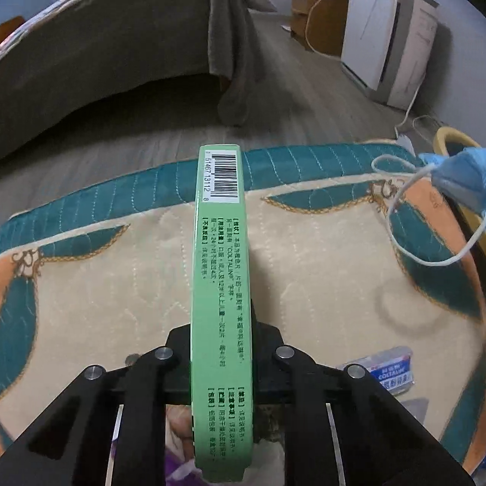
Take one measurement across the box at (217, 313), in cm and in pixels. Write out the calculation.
Real span: about 1.8 cm
Opposite edges: (191, 314), (251, 312)
Span in pixels = sqrt((251 - 191)^2 + (314 - 312)^2) = 60 px
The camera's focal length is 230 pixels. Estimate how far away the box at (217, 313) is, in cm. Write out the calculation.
Depth = focal length * real span / span in pixels = 230 * 1.8 / 60 = 6.9 cm
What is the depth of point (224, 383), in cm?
6.2
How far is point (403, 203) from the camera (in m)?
0.156
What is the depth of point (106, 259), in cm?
15.7
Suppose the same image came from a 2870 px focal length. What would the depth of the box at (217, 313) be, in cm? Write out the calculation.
Depth = focal length * real span / span in pixels = 2870 * 1.8 / 60 = 86.1 cm
